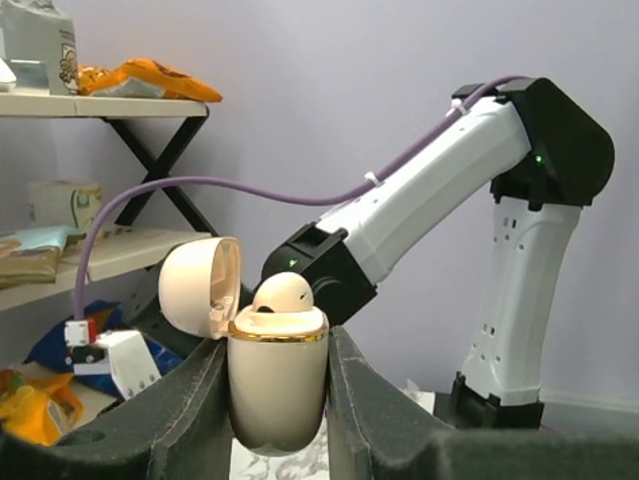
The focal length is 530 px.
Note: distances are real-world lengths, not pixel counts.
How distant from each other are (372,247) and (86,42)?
2.544ft

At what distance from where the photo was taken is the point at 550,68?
0.74 meters

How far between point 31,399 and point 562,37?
80.9 centimetres

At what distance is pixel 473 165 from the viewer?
16.59 inches

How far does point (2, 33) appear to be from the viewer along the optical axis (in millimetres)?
667

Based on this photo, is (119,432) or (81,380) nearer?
(119,432)

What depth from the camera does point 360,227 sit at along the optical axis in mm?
392

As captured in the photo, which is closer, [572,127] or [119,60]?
[572,127]

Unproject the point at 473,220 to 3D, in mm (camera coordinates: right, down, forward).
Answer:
(234, -29, 812)

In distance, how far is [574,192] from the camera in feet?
1.46

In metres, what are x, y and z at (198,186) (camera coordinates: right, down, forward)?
(-0.209, -0.091, 0.916)

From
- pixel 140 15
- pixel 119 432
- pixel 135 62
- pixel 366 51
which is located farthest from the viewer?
pixel 140 15

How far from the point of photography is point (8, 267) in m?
0.49

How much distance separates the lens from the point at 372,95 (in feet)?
2.67

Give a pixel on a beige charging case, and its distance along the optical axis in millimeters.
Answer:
[279, 388], 96 millimeters

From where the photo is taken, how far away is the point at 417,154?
1.403 feet

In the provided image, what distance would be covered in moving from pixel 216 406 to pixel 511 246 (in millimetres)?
435

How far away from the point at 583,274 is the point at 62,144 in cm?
90.0
